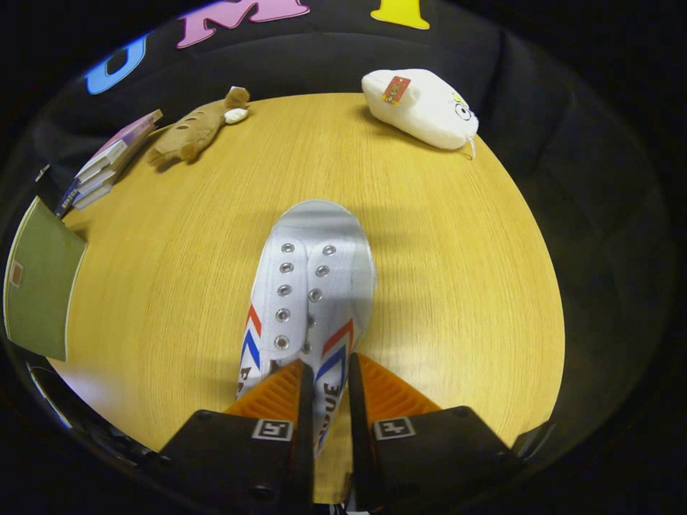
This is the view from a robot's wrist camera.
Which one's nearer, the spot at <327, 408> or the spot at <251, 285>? the spot at <327, 408>
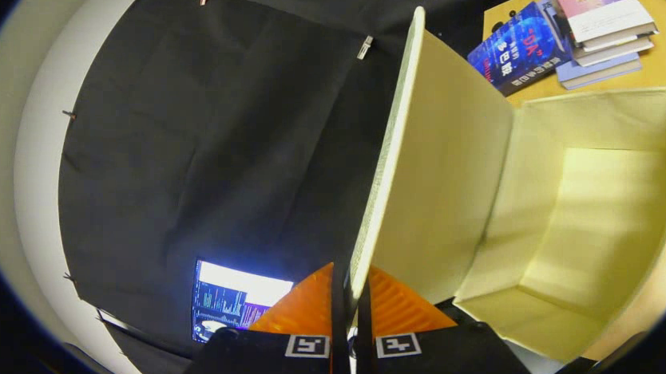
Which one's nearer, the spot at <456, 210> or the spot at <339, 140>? the spot at <456, 210>
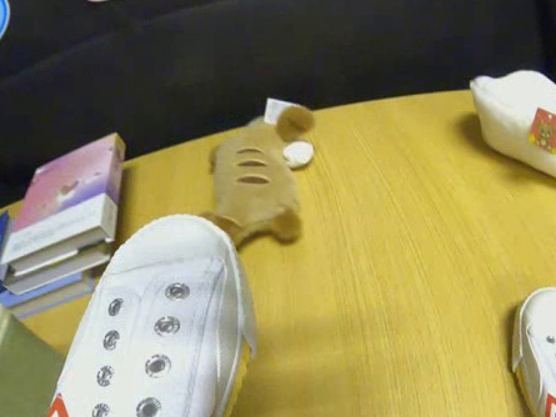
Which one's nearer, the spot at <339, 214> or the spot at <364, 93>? the spot at <339, 214>
